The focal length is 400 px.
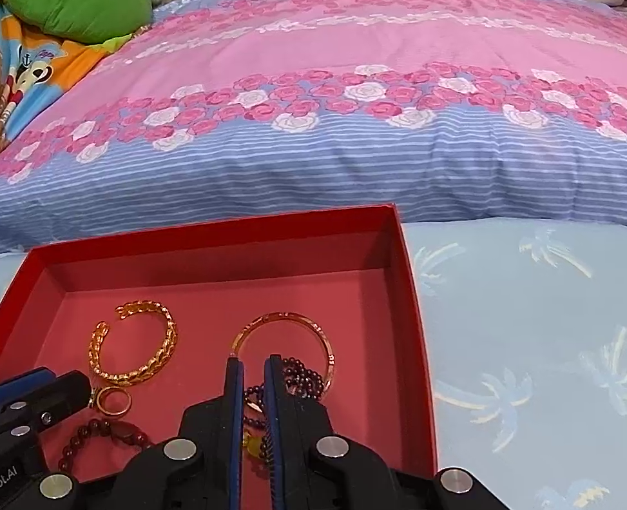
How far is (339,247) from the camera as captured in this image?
0.224 meters

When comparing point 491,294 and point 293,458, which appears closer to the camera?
point 293,458

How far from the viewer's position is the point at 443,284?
0.731 ft

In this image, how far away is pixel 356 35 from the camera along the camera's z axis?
453 millimetres

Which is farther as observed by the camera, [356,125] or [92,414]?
[356,125]

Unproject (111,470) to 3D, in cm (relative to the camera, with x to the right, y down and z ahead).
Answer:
(-10.0, 11.2, 16.4)

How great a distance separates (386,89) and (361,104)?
1.41 inches

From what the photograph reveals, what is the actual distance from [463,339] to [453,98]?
8.29 inches

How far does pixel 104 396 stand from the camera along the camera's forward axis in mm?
195

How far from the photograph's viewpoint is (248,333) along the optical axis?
0.217m

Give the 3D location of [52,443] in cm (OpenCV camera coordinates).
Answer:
(-14.6, 10.9, 17.4)

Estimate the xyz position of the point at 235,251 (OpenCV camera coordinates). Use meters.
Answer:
(-0.045, -0.002, 0.227)

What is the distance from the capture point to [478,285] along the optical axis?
0.219m

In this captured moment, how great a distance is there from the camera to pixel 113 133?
0.349 meters

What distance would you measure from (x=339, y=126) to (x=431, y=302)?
0.155 m

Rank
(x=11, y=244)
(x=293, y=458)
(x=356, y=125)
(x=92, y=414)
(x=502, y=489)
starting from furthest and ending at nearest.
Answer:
(x=11, y=244)
(x=356, y=125)
(x=92, y=414)
(x=502, y=489)
(x=293, y=458)

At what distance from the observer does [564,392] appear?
6.49 inches

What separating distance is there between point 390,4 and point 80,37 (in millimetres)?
571

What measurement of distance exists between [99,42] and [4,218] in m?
0.478

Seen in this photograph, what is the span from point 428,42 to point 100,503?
1.638 ft

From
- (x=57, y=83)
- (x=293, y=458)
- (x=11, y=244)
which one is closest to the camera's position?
(x=293, y=458)

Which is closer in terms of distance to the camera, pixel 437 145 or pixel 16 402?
pixel 16 402

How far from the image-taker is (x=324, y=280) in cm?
23.5
